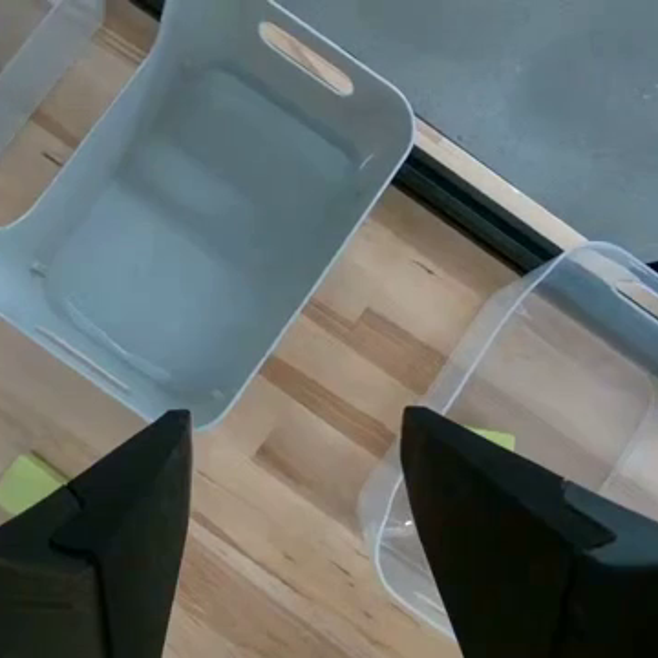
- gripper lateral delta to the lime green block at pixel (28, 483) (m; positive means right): -0.137
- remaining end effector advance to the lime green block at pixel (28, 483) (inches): 7.4
